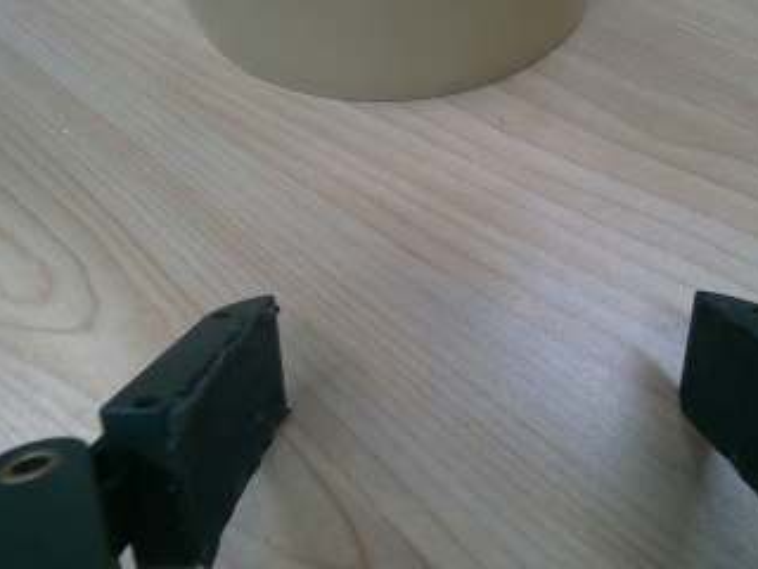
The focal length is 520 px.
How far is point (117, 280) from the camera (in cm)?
11.4
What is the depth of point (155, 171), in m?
0.129
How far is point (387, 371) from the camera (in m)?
0.105
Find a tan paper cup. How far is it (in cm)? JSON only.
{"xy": [373, 50], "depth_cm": 12.8}
